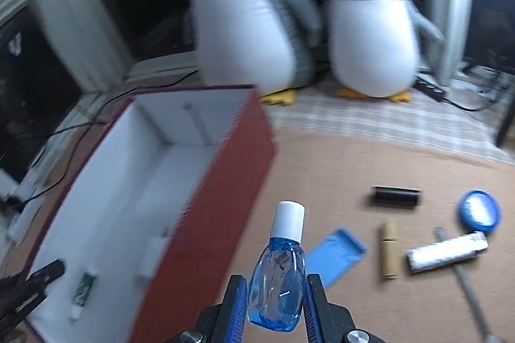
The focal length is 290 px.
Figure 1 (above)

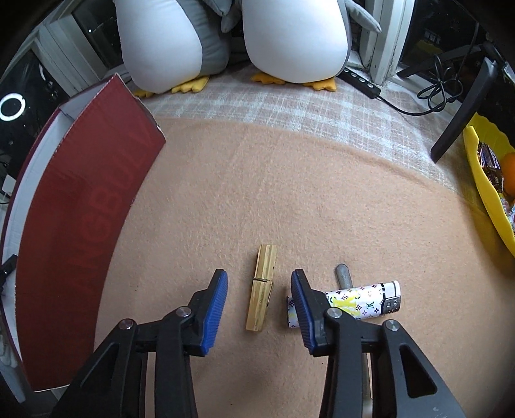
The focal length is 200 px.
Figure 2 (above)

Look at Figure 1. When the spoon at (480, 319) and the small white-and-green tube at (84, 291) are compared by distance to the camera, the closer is the spoon.
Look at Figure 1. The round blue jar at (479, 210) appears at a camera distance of 24.2 cm.
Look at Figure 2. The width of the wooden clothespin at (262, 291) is 1.3 cm.
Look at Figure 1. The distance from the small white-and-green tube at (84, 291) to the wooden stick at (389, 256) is 34.9 cm.
